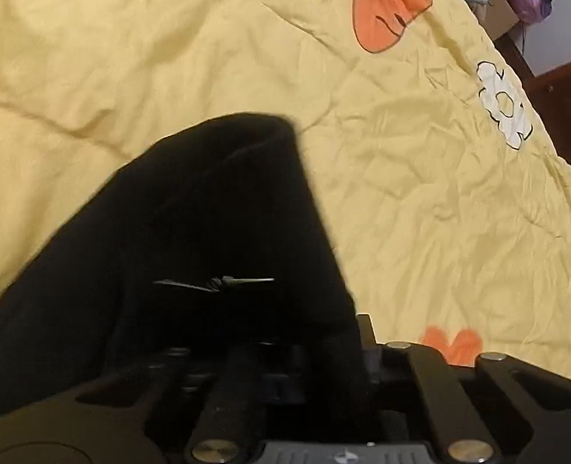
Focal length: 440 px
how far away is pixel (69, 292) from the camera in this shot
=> about 13.7 cm
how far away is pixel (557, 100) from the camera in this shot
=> about 196.4 cm
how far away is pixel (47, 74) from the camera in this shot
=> about 15.4 cm
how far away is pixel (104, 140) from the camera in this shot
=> about 16.4 cm
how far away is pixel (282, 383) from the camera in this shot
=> about 9.8 cm
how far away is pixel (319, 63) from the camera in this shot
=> about 25.4 cm
